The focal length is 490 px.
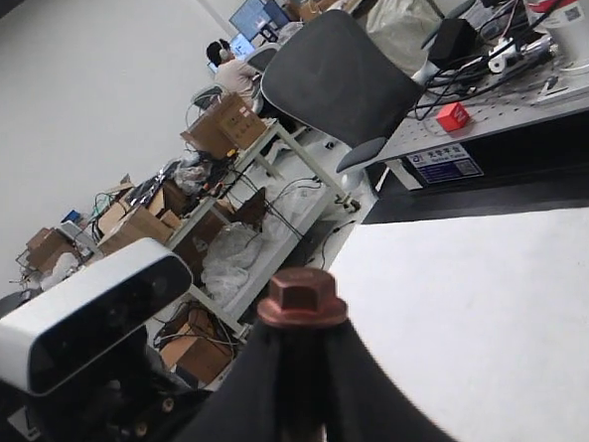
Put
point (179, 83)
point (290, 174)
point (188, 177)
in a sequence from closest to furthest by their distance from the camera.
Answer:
1. point (188, 177)
2. point (290, 174)
3. point (179, 83)

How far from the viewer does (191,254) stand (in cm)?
252.8

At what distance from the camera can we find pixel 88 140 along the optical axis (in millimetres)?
3411

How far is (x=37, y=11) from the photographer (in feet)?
10.594

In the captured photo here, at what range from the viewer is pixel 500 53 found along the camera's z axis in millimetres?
730

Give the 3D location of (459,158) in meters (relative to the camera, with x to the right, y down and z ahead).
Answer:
(0.250, -0.095, 0.736)

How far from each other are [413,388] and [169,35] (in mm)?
3590

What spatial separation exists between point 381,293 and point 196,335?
1715 millimetres

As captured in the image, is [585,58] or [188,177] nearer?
[585,58]

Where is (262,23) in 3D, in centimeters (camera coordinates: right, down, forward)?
(-24.8, -154.4, 378.2)

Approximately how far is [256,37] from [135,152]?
50.81 inches

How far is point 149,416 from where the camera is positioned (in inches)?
8.63

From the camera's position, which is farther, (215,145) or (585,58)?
(215,145)

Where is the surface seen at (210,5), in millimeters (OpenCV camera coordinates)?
(-646, -1649, 3713)

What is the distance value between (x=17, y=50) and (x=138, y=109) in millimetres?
820

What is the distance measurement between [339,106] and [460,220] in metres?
0.919

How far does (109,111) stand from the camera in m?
3.452

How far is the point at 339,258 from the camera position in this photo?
0.838 meters

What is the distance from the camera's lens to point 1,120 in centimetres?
319.5

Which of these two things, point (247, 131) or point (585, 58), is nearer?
point (585, 58)

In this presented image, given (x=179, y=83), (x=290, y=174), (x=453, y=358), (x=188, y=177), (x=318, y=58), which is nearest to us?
(x=453, y=358)

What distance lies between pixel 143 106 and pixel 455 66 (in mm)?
3008

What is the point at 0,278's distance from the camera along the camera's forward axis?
10.762ft
